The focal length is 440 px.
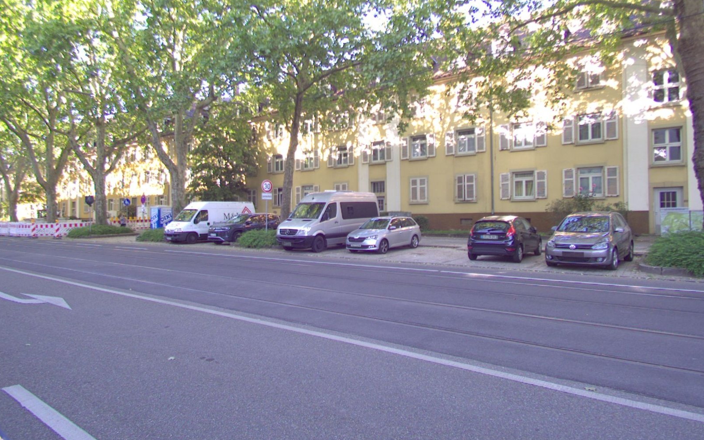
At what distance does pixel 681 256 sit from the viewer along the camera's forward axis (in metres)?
11.6

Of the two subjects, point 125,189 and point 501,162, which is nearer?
point 501,162

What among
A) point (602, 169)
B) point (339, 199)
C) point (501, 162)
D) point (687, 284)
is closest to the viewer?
point (687, 284)

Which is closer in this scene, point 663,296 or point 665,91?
point 663,296

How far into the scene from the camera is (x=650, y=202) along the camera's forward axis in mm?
22810

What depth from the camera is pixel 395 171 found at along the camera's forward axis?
31356 mm

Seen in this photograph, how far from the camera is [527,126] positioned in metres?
26.7

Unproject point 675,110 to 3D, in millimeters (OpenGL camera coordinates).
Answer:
(15771, 5197, -22129)

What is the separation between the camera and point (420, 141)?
1201 inches

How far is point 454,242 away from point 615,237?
9870 mm

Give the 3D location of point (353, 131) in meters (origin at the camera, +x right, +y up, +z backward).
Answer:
(0.09, 6.63, -33.57)

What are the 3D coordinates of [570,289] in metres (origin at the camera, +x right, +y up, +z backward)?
(4.11, -1.27, -8.55)

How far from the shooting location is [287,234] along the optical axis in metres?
18.4

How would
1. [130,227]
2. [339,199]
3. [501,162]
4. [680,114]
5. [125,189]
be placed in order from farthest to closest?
1. [125,189]
2. [130,227]
3. [501,162]
4. [680,114]
5. [339,199]

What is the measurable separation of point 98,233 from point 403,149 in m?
23.6

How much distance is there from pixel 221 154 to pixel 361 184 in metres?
12.6

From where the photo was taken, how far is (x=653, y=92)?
74.6ft

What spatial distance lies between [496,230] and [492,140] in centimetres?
1462

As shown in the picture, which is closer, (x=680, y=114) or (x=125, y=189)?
(x=680, y=114)

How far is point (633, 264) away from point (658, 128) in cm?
1266

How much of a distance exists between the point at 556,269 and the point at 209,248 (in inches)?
632

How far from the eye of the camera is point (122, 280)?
9817 mm

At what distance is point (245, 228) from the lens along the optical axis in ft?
76.2
